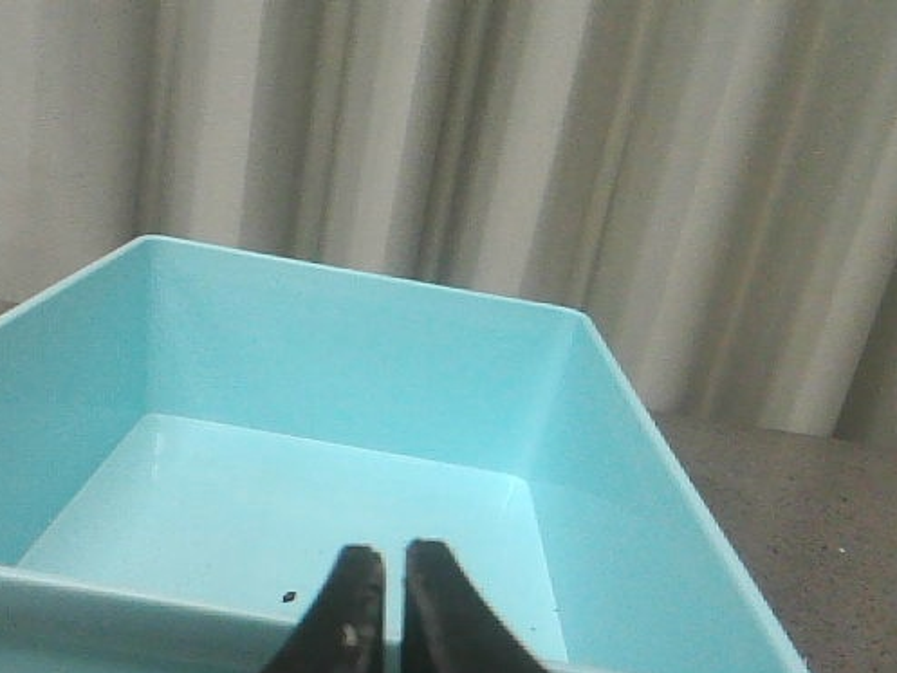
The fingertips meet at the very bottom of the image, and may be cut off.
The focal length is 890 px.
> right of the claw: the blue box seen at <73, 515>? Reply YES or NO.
NO
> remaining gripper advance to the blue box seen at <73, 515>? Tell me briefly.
Looks like 24.9 cm.
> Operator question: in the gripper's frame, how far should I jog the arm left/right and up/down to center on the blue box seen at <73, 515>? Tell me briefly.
Shift 13.5 cm to the left and 11.1 cm down.
